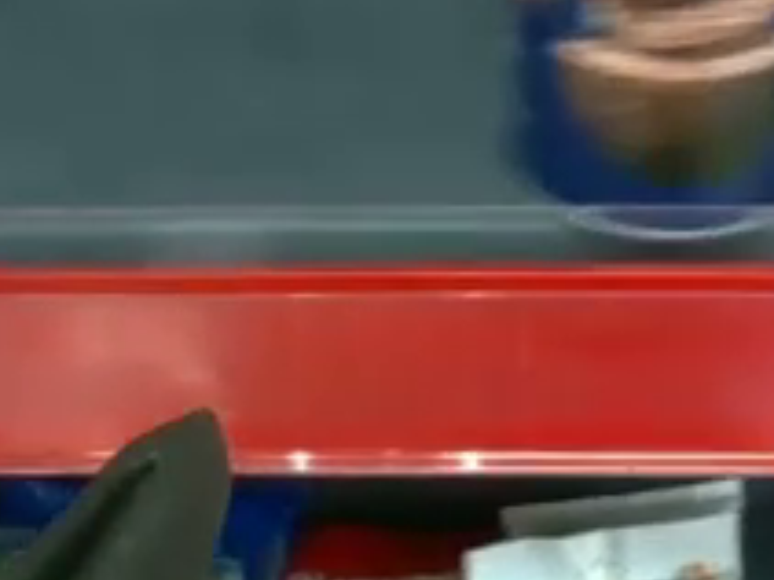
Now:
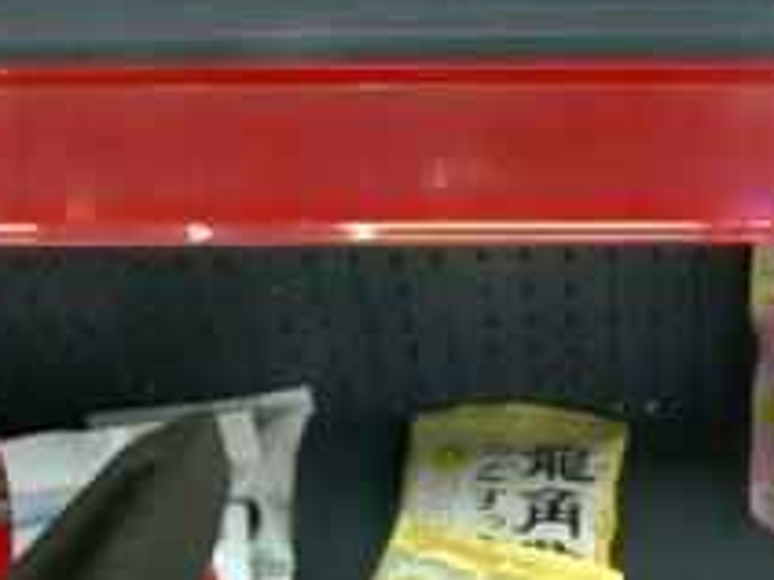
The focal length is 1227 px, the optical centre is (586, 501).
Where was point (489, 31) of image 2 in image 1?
out of view
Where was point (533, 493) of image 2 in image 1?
out of view
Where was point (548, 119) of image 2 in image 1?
out of view
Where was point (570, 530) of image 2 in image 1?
out of view
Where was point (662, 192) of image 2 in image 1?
out of view
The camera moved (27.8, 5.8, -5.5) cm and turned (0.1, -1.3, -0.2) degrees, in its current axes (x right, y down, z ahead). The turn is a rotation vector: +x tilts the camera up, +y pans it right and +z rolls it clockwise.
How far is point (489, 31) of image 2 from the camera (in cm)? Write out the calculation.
Same point in image 1: out of view, so can't triangulate
Estimated depth ≈ 27.1 cm
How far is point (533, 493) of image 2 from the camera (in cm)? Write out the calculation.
Same point in image 1: out of view, so can't triangulate
Estimated depth ≈ 71.0 cm
